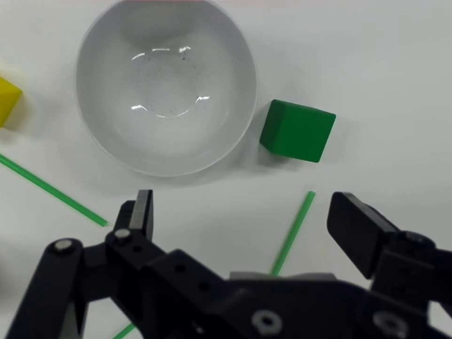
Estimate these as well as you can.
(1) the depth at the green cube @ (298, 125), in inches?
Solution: 12.7
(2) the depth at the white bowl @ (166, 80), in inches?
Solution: 13.6
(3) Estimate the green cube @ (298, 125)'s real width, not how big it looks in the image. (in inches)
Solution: 2.5
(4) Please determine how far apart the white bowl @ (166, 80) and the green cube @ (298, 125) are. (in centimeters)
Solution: 13.5
